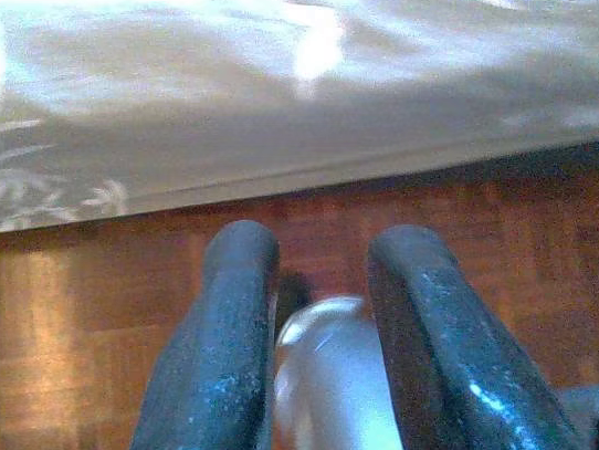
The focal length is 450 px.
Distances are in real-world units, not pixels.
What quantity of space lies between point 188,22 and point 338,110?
0.094 meters

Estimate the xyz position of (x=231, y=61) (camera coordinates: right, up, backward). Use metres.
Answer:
(-0.037, 0.089, -0.242)

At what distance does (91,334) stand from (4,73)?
1.583 feet

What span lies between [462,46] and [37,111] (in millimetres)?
239

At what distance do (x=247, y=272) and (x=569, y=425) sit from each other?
4.9 centimetres

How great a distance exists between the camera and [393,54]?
247 millimetres

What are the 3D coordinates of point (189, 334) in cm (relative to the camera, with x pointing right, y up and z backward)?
(-1.6, -1.6, -6.3)

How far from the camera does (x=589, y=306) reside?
2.272 ft

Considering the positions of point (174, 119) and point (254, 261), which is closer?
point (254, 261)

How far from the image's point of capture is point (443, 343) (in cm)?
6.2

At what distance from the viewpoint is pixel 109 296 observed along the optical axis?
2.077 ft

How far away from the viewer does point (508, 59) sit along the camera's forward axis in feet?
0.827

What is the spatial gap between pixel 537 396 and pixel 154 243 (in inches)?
24.56

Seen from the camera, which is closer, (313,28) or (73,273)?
(313,28)

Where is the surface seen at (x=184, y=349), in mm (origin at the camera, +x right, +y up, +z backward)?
(-16, -17, -61)

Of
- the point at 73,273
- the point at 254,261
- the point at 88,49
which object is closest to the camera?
the point at 254,261

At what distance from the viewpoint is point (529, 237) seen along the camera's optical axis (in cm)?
68.6

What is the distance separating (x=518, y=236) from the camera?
2.249 feet

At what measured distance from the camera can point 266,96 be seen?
0.822 ft

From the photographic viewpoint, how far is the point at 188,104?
249 mm

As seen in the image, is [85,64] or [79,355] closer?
[85,64]

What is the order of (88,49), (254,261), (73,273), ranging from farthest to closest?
(73,273) > (88,49) > (254,261)

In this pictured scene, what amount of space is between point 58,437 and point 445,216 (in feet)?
2.129
